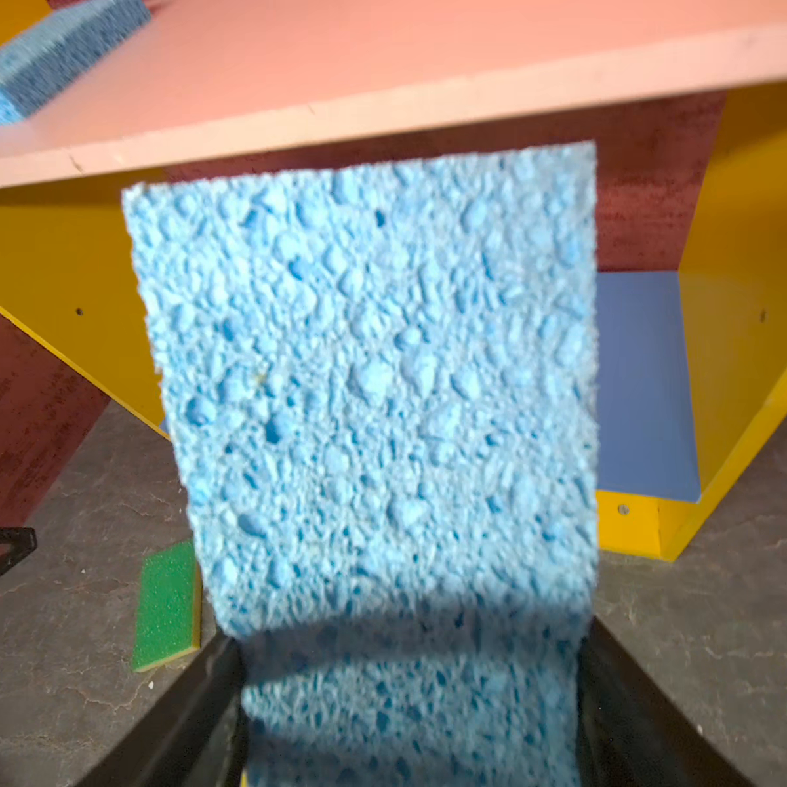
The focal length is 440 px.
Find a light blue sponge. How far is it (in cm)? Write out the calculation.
Location: (370, 307)
Endpoints: (190, 501), (596, 462)
Size in pixels = √((596 − 190)² + (501 − 462)²) = 408 px
Physical size ≈ 7.2 cm
Depth = focal length × physical size / size in pixels = 440 × 7.2 / 408 = 7.8 cm
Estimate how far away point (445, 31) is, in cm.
15.1
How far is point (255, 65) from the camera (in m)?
0.18
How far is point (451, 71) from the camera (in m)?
0.13
